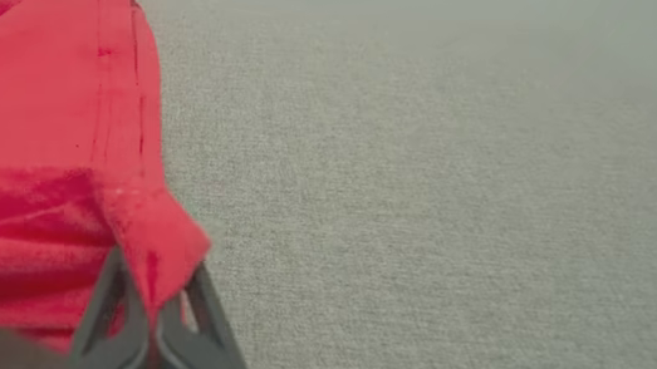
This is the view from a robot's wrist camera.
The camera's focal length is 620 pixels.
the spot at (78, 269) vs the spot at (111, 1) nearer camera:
The spot at (78, 269).
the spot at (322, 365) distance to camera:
18.0 centimetres.
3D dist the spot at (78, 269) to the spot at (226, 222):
9.5 centimetres.
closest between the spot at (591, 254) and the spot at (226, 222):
The spot at (226, 222).
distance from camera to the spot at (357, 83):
31.3 centimetres.
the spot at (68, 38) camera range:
26.0 centimetres.
